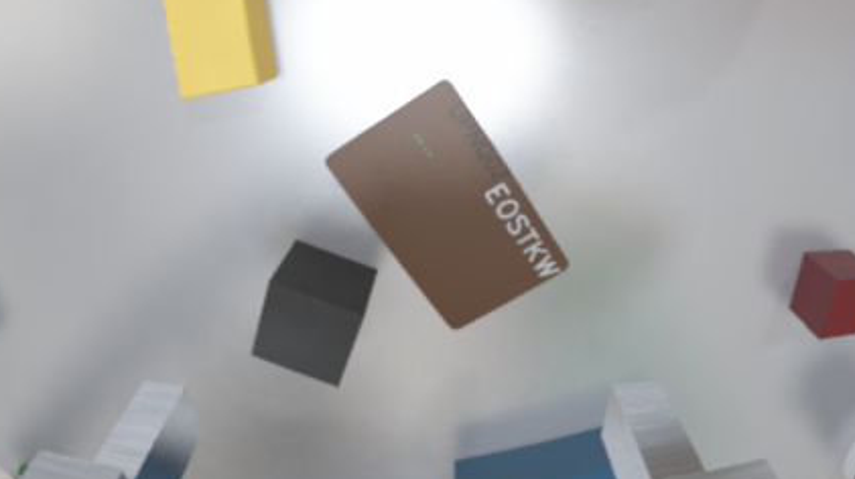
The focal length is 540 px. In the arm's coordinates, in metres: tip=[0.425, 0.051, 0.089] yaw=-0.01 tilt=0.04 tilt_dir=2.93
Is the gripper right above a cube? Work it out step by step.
Cube: at (313, 311)
Where the gripper would land: (420, 245)
Error right in the image: about -0.033 m
Error up in the image: about -0.009 m
Image right, in the arm's axes = (cos(yaw), sin(yaw)) = (cos(-0.01), sin(-0.01)) = (1.000, -0.010)
Image up, in the arm's axes = (-sin(yaw), cos(yaw)) = (0.010, 1.000)
Move = error right * image right + error up * image up = -0.033 * (1.000, -0.010) + (-0.009) * (0.010, 1.000) = (-0.033, -0.009) m
Goal = tip + move = (0.425, 0.051) + (-0.033, -0.009) = (0.392, 0.042) m
Distance to move = sqrt((-0.033)^2 + (-0.009)^2) = 0.034 m
Lined up (within 0.02 m)? 0.034 >= 0.02, so no
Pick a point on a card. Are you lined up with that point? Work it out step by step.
Card: at (447, 206)
Where the gripper would land: (420, 245)
Error right in the image: about 0.011 m
Error up in the image: about 0.016 m
Image right, in the arm's axes = (cos(yaw), sin(yaw)) = (cos(-0.01), sin(-0.01)) = (1.000, -0.010)
Image up, in the arm's axes = (-sin(yaw), cos(yaw)) = (0.010, 1.000)
Move = error right * image right + error up * image up = 0.011 * (1.000, -0.010) + 0.016 * (0.010, 1.000) = (0.011, 0.016) m
Goal = tip + move = (0.425, 0.051) + (0.011, 0.016) = (0.436, 0.067) m
Distance to move = sqrt(0.011^2 + 0.016^2) = 0.019 m
Lined up (within 0.02 m)? 0.019 < 0.02, so yes
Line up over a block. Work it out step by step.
Block: at (216, 5)
Where the gripper would land: (420, 245)
Error right in the image: about -0.061 m
Error up in the image: about 0.090 m
Image right, in the arm's axes = (cos(yaw), sin(yaw)) = (cos(-0.01), sin(-0.01)) = (1.000, -0.010)
Image up, in the arm's axes = (-sin(yaw), cos(yaw)) = (0.010, 1.000)
Move = error right * image right + error up * image up = -0.061 * (1.000, -0.010) + 0.090 * (0.010, 1.000) = (-0.060, 0.091) m
Goal = tip + move = (0.425, 0.051) + (-0.060, 0.091) = (0.365, 0.142) m
Distance to move = sqrt((-0.060)^2 + 0.091^2) = 0.109 m
Lined up before the move (within 0.02 m)? 0.109 >= 0.02, so no
